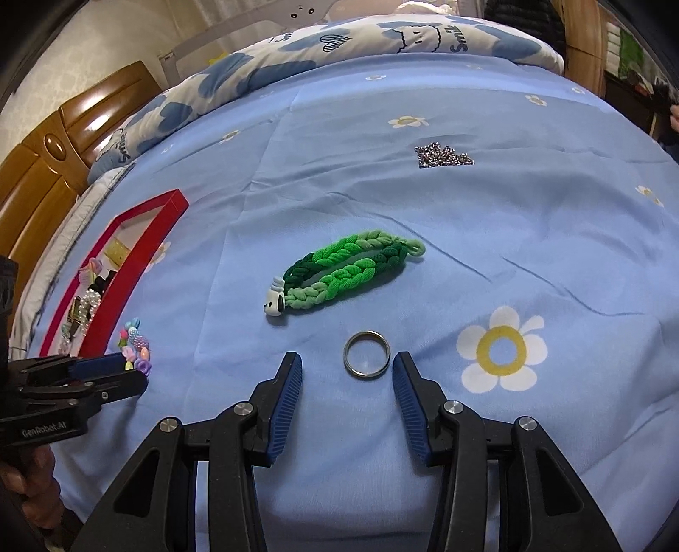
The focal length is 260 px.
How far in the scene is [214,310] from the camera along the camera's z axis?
6.44 inches

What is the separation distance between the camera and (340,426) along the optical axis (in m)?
0.11

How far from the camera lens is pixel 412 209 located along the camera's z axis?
175 millimetres

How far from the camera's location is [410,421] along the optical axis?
84 millimetres

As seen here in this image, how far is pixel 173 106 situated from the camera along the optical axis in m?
0.59

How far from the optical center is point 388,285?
0.14 metres

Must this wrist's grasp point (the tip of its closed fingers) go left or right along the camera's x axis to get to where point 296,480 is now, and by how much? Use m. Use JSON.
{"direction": "left", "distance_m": 0.023}

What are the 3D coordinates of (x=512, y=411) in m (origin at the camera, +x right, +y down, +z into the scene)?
(0.071, 0.051, 0.086)

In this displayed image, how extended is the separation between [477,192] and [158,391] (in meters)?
0.27

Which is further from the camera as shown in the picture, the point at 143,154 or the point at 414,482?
the point at 143,154

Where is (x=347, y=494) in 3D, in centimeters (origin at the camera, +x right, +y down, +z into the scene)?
(0.1, 8.3, 8.4)

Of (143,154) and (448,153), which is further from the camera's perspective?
(143,154)

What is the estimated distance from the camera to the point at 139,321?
17.9cm

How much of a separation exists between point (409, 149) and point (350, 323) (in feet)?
0.65

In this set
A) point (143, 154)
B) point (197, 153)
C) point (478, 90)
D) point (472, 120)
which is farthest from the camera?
point (143, 154)

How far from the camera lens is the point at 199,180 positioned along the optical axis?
31.3 centimetres

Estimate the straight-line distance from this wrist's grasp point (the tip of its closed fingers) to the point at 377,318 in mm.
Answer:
28

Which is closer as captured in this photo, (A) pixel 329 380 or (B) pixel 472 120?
(A) pixel 329 380

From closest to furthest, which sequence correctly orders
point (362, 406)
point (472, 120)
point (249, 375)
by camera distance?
point (362, 406), point (249, 375), point (472, 120)

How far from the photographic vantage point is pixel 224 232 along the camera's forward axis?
21.4 centimetres

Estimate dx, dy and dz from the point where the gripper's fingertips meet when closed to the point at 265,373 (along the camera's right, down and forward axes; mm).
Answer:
(-43, 7, 1)

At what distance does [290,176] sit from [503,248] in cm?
20.8

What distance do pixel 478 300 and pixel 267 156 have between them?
0.952ft

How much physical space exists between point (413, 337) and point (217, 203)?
9.81 inches

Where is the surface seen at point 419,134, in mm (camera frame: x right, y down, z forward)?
(83, -176, 247)

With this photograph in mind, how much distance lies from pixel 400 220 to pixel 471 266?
6.0cm

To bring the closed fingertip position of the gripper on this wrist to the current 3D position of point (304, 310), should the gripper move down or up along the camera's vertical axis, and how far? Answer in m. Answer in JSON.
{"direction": "up", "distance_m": 0.026}
